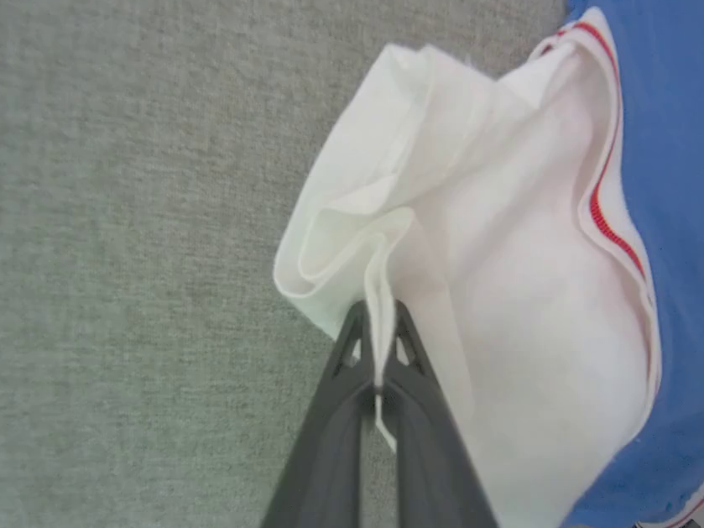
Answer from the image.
How far away from the viewer does the surface at (187, 358) sit? A rough figure will do.

11 centimetres

At what distance from the camera does the surface at (258, 248) appear? A rough figure will do.

11 centimetres

Work out how far the surface at (187, 358) is from the surface at (258, 248). A rough figure will do.

3 centimetres

Tell me the distance between the camera and the surface at (49, 296). A rough figure will do.

10 centimetres

How far apart are the surface at (519, 173) and the surface at (69, 114) in real space, point to point? A rough figure will do.

10 centimetres

For this image, determine the depth of the surface at (519, 173). A rough figure will do.

10 centimetres

